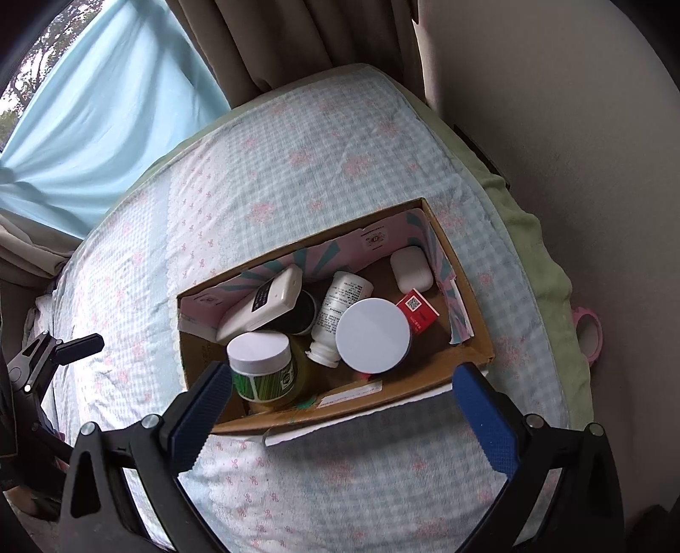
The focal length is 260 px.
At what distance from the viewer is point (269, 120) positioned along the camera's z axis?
0.48m

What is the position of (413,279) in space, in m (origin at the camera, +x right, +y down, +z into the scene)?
(0.086, -0.014, 0.301)

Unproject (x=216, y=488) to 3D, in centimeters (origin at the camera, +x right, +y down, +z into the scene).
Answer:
(-20.1, 31.9, 29.8)

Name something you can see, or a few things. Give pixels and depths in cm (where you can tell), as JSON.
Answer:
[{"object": "white earbud case", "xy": [411, 269], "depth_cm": 30.4}, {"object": "red packet", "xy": [418, 315], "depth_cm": 26.4}, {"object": "pink tape roll", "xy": [588, 334]}, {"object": "green-labelled jar", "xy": [261, 367], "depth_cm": 24.1}, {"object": "white remote", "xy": [261, 308], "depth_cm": 27.3}, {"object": "white bottle", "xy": [335, 316]}]

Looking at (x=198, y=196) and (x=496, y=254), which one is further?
(x=198, y=196)

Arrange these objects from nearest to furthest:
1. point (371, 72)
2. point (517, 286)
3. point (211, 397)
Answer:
point (211, 397) < point (517, 286) < point (371, 72)

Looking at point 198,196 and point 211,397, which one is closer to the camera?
point 211,397

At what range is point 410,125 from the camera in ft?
1.26

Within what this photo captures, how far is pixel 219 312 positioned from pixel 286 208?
0.625ft

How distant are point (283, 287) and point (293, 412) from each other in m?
0.13

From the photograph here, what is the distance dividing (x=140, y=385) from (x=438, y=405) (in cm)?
53.8

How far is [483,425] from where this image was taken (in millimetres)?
81

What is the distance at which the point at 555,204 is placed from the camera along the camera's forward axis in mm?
359

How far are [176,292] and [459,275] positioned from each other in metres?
0.46

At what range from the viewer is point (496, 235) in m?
0.29

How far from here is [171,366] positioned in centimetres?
38.2

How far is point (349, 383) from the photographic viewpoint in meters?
0.30

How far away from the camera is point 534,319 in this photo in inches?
10.24
